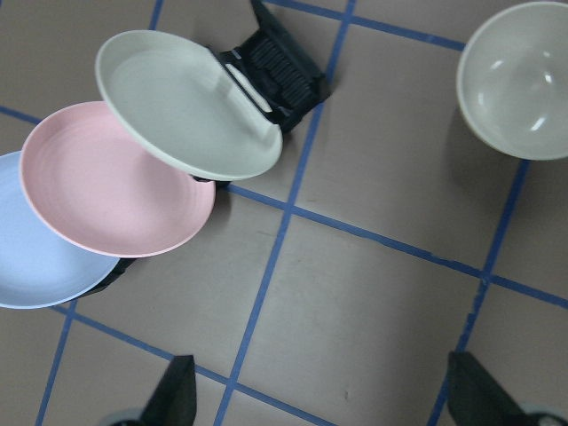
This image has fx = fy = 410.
### Is the blue plate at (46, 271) positioned to the left or right of the gripper in this frame?
Left

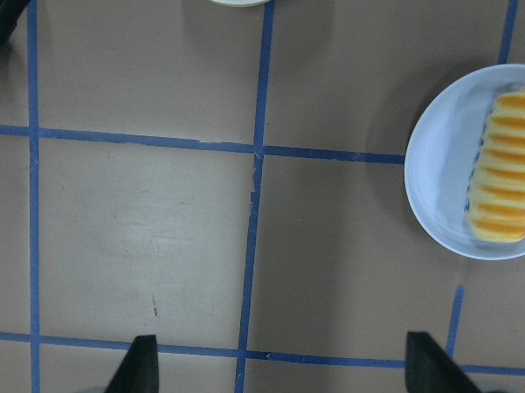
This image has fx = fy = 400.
### Is the bread positioned to the left or right of the gripper in this frame?
Right

